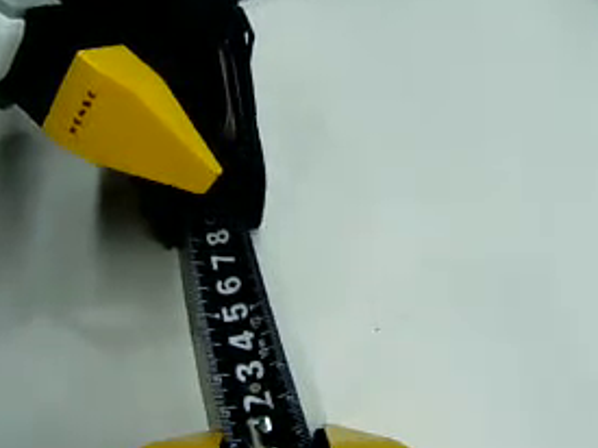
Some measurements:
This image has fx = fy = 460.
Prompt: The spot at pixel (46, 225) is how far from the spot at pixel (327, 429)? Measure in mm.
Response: 141 millimetres

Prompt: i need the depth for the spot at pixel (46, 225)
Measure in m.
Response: 0.174 metres

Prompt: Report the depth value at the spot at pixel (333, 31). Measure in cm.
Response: 26.2 centimetres

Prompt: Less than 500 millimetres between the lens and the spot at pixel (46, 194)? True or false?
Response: true

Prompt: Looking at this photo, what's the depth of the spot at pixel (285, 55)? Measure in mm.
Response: 246 millimetres

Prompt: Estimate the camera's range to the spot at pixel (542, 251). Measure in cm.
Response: 16.7 centimetres

